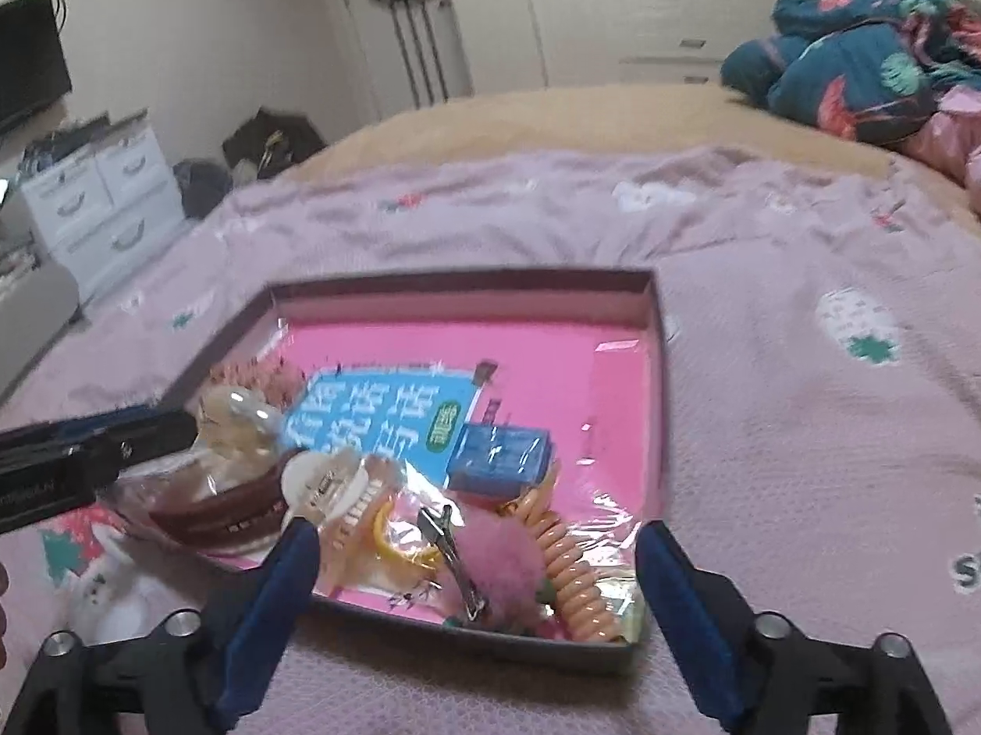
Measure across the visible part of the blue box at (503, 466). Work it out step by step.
Actual span ≈ 4.3 cm
Endpoints: (450, 459), (546, 472)
Apparent span = √((546 - 450)² + (472 - 459)²) = 97 px
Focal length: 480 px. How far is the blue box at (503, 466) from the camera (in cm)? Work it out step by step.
Distance = focal length · actual span / apparent span = 480 · 4.3 / 97 = 21.3 cm
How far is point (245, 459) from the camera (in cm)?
23.4
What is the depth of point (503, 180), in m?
0.51
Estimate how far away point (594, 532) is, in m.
0.19
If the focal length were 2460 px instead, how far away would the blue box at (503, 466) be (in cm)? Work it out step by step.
Distance = focal length · actual span / apparent span = 2460 · 4.3 / 97 = 109.1 cm
